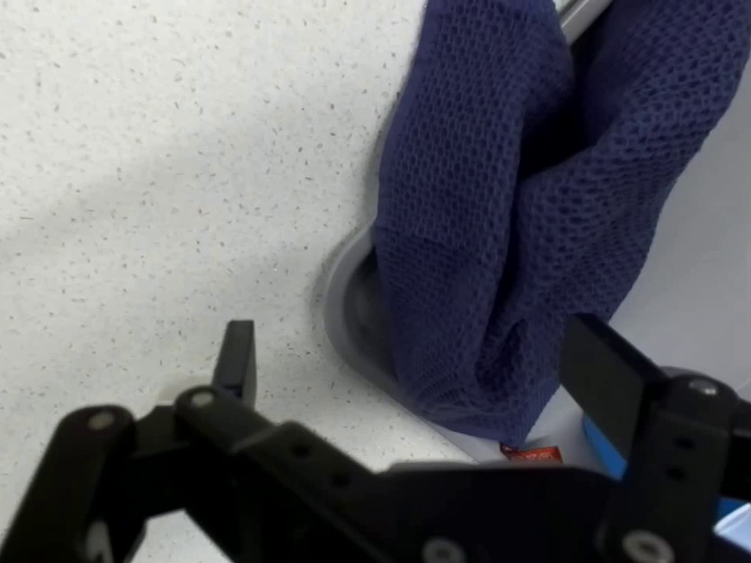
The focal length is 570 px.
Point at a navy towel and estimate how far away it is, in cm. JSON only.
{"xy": [544, 139], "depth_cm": 25.5}
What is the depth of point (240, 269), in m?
0.317
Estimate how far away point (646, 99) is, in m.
0.215
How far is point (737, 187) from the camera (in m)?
0.326
